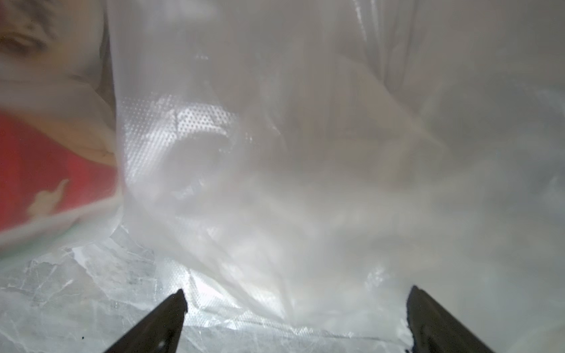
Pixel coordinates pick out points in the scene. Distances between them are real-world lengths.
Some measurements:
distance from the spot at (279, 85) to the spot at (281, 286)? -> 4.8in.
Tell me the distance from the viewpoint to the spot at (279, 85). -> 5.4in.
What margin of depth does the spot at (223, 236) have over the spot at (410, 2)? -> 1.4in.
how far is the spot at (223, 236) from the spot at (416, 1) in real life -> 6.8in.
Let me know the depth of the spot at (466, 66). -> 4.7in.
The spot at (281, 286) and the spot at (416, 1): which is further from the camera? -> The spot at (281, 286).
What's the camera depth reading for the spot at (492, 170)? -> 4.9in.
